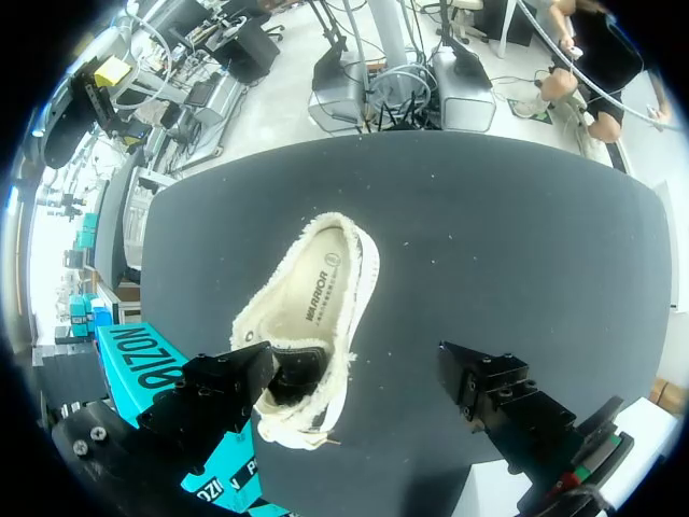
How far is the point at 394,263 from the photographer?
0.222 meters

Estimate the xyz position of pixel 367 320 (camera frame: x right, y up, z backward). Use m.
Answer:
(0.016, -0.055, -0.225)

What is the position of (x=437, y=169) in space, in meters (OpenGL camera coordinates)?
(0.091, 0.102, -0.214)

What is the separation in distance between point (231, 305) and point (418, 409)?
0.886 feet

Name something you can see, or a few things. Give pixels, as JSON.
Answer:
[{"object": "shoebox", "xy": [145, 355]}, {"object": "shoe", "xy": [318, 285]}]

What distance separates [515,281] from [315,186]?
0.242 meters

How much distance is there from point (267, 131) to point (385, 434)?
1581mm

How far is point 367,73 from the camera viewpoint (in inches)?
29.14

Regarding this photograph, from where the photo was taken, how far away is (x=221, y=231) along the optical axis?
300mm

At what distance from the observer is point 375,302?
224mm

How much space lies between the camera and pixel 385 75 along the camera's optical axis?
643mm

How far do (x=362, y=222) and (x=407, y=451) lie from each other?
0.275 meters

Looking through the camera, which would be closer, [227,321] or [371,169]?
[371,169]

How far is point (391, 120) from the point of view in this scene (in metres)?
0.838

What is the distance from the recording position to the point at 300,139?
112.5 centimetres

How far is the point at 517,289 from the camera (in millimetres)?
182

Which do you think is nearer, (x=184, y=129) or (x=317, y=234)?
(x=317, y=234)

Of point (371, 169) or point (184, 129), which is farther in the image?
point (184, 129)
